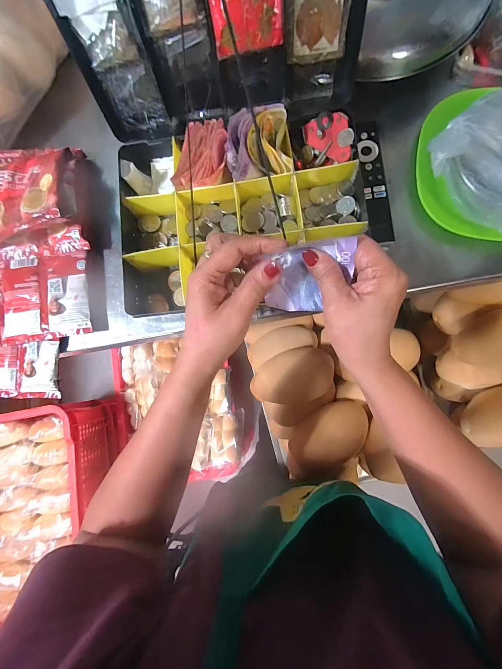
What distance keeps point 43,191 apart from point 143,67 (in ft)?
0.623

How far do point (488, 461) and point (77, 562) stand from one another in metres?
0.337

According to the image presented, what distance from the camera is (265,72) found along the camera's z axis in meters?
0.340

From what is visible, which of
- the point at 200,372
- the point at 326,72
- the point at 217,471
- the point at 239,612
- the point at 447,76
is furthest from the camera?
the point at 217,471

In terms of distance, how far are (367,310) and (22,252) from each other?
44.5 centimetres

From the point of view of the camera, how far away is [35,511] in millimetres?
690

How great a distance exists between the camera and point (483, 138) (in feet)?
0.994

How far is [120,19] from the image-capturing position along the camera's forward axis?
0.289m

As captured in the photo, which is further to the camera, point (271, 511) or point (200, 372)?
point (271, 511)

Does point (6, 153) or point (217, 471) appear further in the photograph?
point (217, 471)

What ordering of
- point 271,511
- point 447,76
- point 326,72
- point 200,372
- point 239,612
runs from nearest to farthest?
point 239,612, point 200,372, point 271,511, point 326,72, point 447,76

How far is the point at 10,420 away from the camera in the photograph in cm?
71.3

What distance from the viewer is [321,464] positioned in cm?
45.1

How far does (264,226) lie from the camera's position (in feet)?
1.207

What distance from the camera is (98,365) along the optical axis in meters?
1.256

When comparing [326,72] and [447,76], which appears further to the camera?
[447,76]

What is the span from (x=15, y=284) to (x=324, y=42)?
47.9cm

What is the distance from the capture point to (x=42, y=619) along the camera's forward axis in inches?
7.08

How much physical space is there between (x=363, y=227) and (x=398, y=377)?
7.24 inches

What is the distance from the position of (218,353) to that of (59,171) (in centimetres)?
34.0

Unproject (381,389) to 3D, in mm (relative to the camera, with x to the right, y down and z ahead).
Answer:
(109, 46, 240)

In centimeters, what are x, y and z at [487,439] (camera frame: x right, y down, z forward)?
(42.6, 18.9, 51.5)

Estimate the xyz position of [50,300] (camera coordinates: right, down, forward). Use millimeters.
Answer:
(-269, -46, 384)
